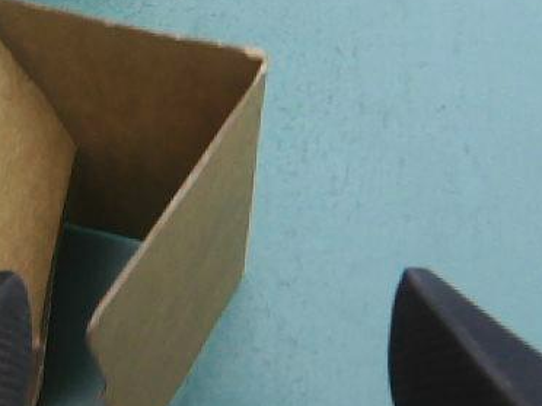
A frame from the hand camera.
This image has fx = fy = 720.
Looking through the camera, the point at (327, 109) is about 0.425 m away.
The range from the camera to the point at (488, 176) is 0.421 m.
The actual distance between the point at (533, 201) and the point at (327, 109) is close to 0.123 m.
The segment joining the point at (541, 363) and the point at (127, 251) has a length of 0.316 m.
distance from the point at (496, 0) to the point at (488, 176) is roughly 0.119 m
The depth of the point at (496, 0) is 0.459 m.
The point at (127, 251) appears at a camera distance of 0.391 m.
